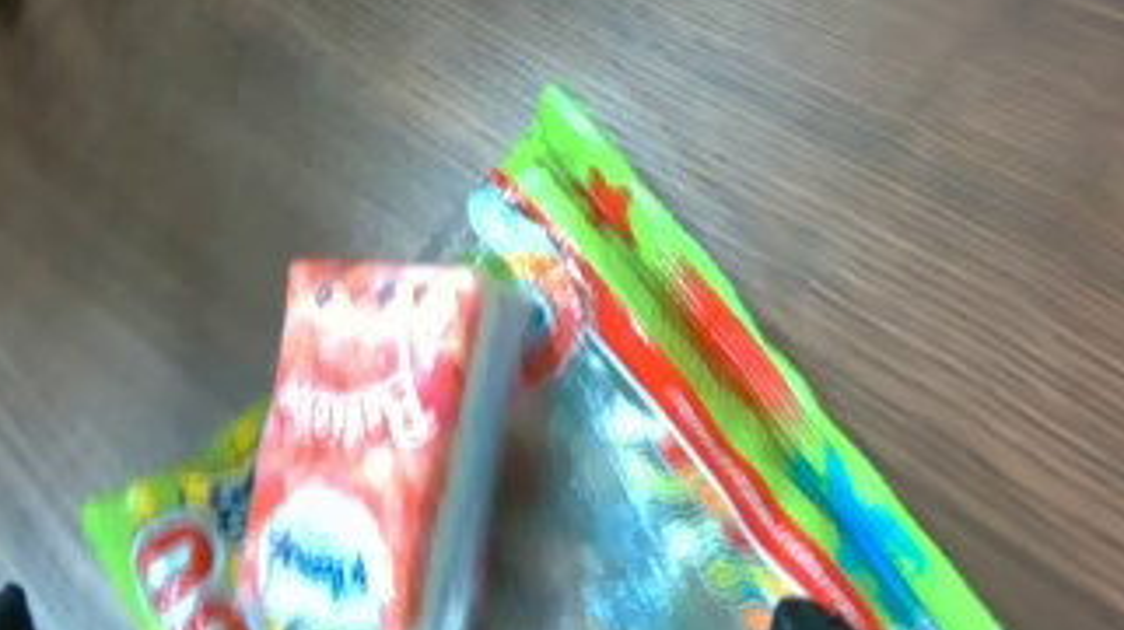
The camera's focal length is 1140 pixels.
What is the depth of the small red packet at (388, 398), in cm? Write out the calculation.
Actual size ~ 7.0 cm
Endpoints: (345, 628), (414, 267)
Apparent size = sqrt((414 - 345)**2 + (628 - 267)**2) = 368 px
Depth = focal length * actual size / apparent size = 1140 * 7.0 / 368 = 21.7 cm
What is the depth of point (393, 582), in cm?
20.7
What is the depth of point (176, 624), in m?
0.255
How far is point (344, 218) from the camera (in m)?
0.304
